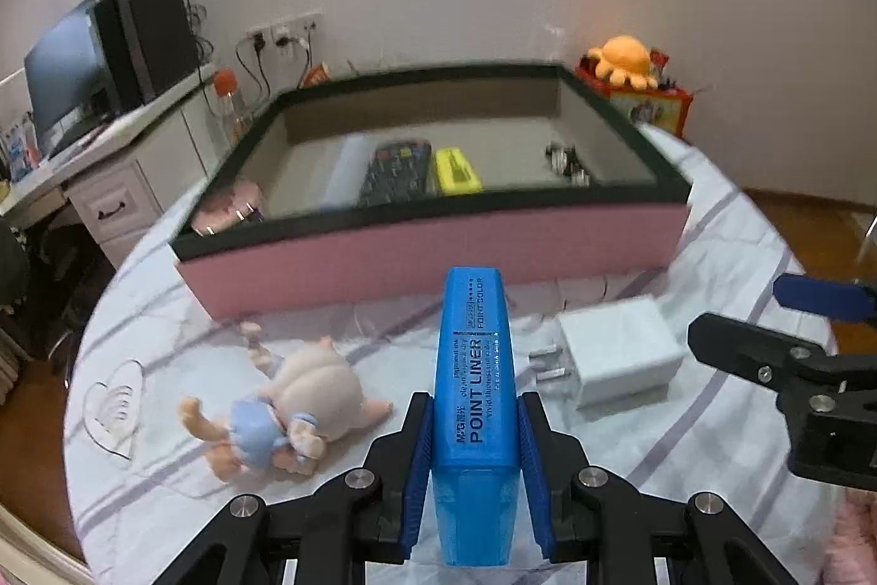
- Would the yellow highlighter at (457, 178) need a longer hook than the blue highlighter at (475, 448) to pull it in to the camera?
- yes
- Reading the photo as a north-up map, which of the blue highlighter at (475, 448) or the yellow highlighter at (457, 178) would you reach first when walking in from its northern edge?
- the yellow highlighter
